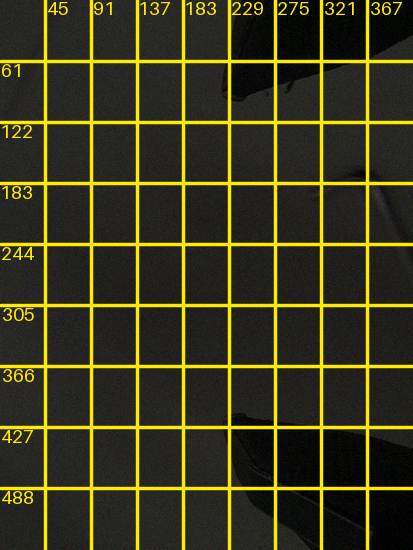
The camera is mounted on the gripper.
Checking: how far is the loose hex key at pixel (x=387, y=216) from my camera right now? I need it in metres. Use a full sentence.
From where the picture was taken, the loose hex key at pixel (x=387, y=216) is about 0.170 m away.
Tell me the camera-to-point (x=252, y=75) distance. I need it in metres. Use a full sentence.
The estimated depth of point (x=252, y=75) from the camera is 0.098 m.
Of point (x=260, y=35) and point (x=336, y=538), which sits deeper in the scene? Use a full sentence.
Between point (x=260, y=35) and point (x=336, y=538), the more distant from the lens is point (x=260, y=35).
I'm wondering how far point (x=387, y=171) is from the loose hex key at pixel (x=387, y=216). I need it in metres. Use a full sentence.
The direct distance between the loose hex key at pixel (x=387, y=216) and point (x=387, y=171) works out to 0.016 m.
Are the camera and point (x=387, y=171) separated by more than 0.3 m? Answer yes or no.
No
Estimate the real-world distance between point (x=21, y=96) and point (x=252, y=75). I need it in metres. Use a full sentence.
Point (x=252, y=75) lies at a distance from point (x=21, y=96) of about 0.192 m.
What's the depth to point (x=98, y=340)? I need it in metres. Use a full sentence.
Along the camera's viewing axis, point (x=98, y=340) is 0.223 m out.
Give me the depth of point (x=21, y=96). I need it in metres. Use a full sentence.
From where the picture was taken, point (x=21, y=96) is about 0.250 m away.
